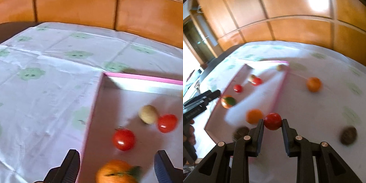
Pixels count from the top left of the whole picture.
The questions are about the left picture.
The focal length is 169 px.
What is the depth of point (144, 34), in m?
0.502
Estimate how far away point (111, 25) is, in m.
0.521
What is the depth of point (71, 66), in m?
0.338
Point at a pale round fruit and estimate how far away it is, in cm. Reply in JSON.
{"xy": [148, 113], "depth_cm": 22.8}
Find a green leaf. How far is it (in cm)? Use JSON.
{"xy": [136, 174], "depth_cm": 15.3}
